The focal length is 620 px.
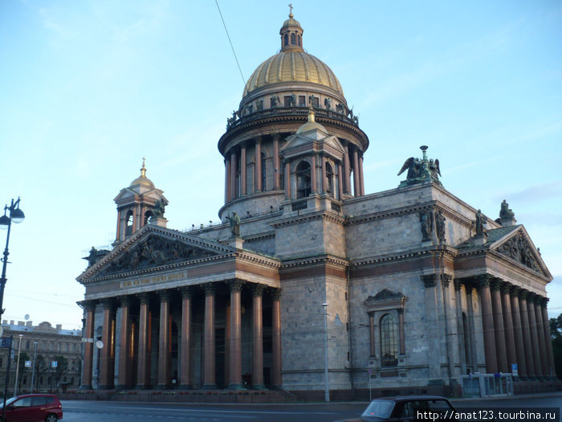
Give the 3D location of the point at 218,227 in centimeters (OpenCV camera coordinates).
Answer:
(-635, 172, 6275)

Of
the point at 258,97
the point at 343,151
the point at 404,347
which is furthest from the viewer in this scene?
the point at 258,97

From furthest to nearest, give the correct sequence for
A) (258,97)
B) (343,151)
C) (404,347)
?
1. (258,97)
2. (343,151)
3. (404,347)

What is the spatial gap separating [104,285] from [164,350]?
10.5m

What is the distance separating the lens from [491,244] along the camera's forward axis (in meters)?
49.6

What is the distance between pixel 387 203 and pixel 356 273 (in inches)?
256

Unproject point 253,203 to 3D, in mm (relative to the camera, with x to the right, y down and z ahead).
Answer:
(-3002, -783, 66688)

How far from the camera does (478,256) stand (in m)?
49.2

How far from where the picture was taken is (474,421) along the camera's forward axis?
19.4 m

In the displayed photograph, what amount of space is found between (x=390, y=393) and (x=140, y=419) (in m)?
22.6

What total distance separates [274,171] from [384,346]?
25.4 m

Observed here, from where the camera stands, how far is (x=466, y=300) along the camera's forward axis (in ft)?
169

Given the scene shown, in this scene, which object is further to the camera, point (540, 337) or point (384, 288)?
point (540, 337)

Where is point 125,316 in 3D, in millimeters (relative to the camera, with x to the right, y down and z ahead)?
(-14226, 9631, 56344)

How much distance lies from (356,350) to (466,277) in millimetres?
10753

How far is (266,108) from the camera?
237 ft

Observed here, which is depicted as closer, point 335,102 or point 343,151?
point 343,151

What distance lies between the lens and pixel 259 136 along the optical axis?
69500mm

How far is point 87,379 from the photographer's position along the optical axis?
57.7m

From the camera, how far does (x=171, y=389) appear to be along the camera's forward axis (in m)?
51.9

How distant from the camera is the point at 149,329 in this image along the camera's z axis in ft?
182

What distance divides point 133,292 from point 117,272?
314 centimetres
